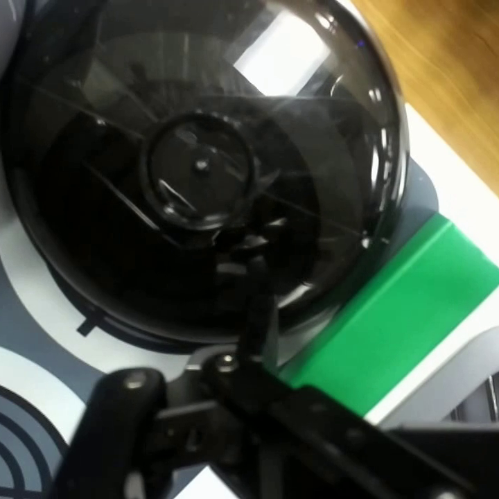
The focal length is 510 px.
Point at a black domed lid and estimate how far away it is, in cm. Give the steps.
Position in the image: (204, 129)
Opposite edges: (7, 170), (405, 170)
Apparent span = 405 - 7 = 398 px
Actual span ≈ 11.9 cm
Distance from the camera = focal length · actual span / apparent span = 510 · 11.9 / 398 = 15.2 cm
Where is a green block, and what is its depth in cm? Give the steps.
Position in the image: (439, 278)
Opposite edges: (359, 292), (424, 357)
Apparent span = √((424 - 359)² + (357 - 292)²) = 92 px
Actual span ≈ 3.0 cm
Distance from the camera = focal length · actual span / apparent span = 510 · 3.0 / 92 = 16.6 cm
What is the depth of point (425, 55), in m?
0.649
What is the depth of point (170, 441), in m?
0.108
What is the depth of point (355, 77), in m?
0.151
